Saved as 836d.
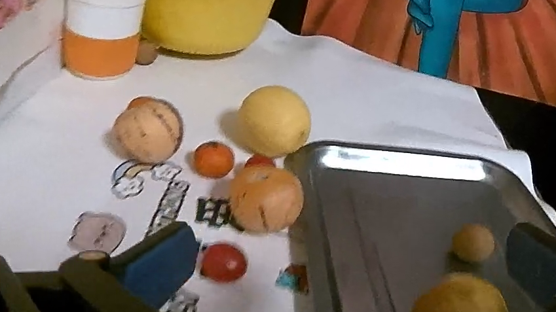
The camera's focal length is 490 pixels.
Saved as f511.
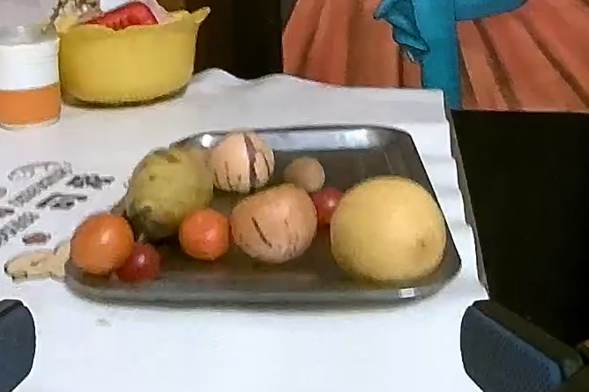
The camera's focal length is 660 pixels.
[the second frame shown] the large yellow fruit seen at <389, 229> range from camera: 297mm
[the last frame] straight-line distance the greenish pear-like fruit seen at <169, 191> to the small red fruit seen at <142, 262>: 57mm
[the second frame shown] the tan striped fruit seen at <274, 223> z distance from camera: 338mm
